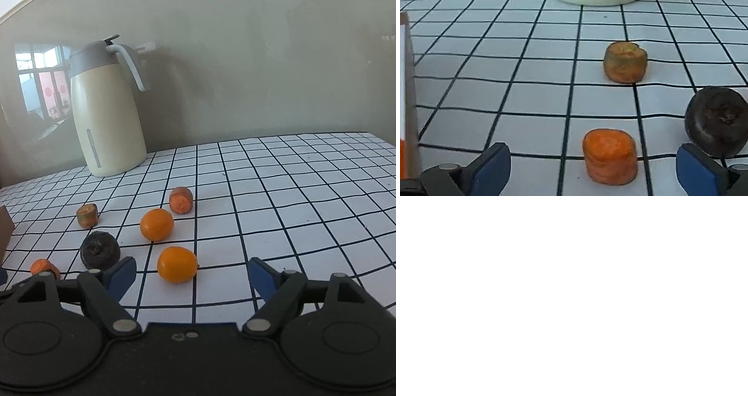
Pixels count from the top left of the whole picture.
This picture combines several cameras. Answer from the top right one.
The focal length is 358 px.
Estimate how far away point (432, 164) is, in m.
0.186
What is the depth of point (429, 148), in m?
0.197
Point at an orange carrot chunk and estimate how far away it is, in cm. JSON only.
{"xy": [611, 156], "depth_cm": 17.1}
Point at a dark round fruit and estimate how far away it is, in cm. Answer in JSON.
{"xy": [719, 122], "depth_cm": 19.3}
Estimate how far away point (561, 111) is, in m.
0.239
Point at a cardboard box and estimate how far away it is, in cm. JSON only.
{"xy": [406, 67], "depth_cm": 20.2}
